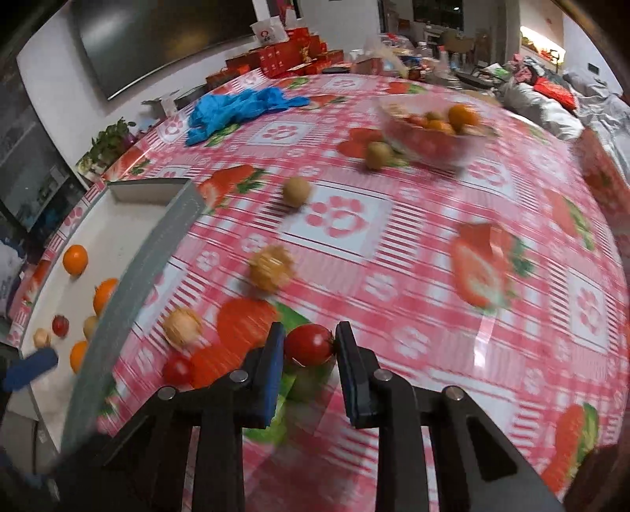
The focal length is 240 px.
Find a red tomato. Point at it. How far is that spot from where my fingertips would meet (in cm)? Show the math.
Where the fingertips would meet: pixel (310, 336), depth ~ 12.9 cm
Red tomato: pixel (309, 342), depth ~ 11.1 cm
Forward = object depth - fingertip depth = 11.1 - 12.9 = -1.8 cm
Right of the fingertips ~ -0.1 cm
Down from the fingertips ~ -0.2 cm
Total distance = sqrt(forward**2 + right**2 + down**2) = sqrt((-1.8)**2 + (-0.1)**2 + (-0.2)**2) = 1.8 cm
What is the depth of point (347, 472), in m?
0.092
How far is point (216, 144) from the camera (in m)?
0.296
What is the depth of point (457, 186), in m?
0.185
